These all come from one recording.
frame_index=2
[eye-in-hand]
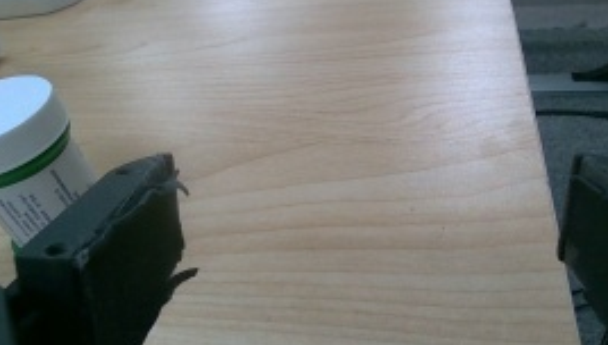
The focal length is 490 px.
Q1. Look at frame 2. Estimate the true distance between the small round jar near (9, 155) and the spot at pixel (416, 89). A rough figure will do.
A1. 155 mm

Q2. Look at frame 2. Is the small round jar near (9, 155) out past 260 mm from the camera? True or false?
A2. false

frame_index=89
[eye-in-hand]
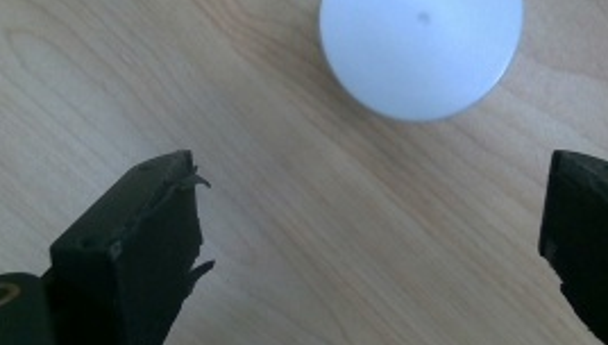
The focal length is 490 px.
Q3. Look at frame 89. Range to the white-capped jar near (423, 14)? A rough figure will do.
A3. 93 mm

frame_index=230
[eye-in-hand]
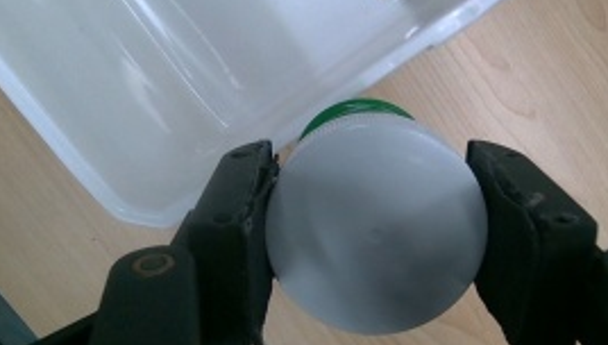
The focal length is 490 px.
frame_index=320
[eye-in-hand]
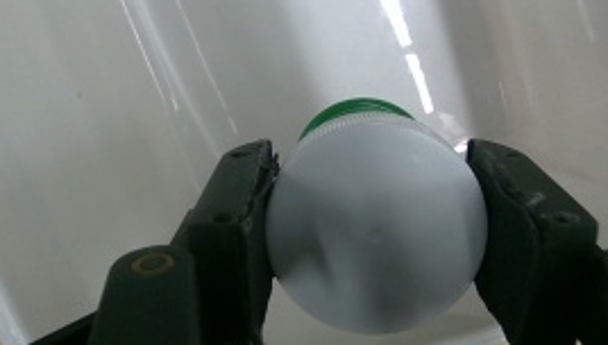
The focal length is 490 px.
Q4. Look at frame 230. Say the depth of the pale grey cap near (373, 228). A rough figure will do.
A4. 86 mm

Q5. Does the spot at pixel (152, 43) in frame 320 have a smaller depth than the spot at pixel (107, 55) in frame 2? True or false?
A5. true

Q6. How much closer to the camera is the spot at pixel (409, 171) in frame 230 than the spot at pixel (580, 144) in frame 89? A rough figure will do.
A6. 66 mm

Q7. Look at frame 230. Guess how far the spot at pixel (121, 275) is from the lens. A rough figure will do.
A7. 69 mm

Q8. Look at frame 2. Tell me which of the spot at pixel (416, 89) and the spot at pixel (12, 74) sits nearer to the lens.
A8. the spot at pixel (416, 89)

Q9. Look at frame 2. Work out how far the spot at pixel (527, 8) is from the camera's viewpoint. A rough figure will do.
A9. 1461 mm

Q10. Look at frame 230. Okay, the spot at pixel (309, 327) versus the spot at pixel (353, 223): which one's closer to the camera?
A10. the spot at pixel (353, 223)

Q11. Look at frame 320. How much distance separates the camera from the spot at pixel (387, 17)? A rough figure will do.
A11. 216 mm

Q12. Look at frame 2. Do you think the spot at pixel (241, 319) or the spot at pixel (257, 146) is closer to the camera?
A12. the spot at pixel (241, 319)

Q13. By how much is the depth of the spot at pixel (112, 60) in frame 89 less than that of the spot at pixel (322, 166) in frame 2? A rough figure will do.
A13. 38 mm

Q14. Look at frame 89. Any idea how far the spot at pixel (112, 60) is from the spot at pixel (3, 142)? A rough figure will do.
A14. 45 mm

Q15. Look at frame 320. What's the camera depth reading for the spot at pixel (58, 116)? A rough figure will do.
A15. 158 mm

